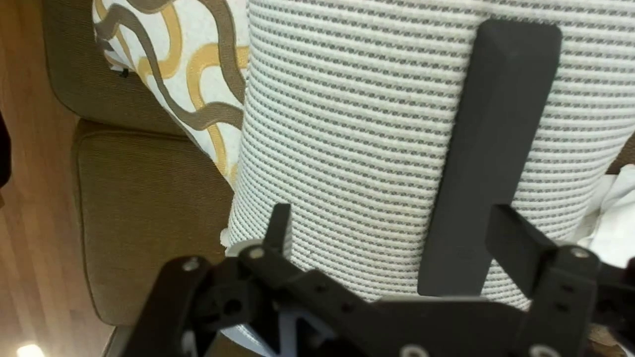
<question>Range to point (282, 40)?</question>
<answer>Depth: 23.3 centimeters.</answer>
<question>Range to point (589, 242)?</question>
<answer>Depth: 38.7 centimeters.</answer>
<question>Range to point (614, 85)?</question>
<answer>Depth: 21.5 centimeters.</answer>
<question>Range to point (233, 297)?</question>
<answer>Depth: 11.2 centimeters.</answer>
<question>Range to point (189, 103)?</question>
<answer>Depth: 41.1 centimeters.</answer>
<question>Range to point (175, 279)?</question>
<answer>Depth: 10.0 centimeters.</answer>
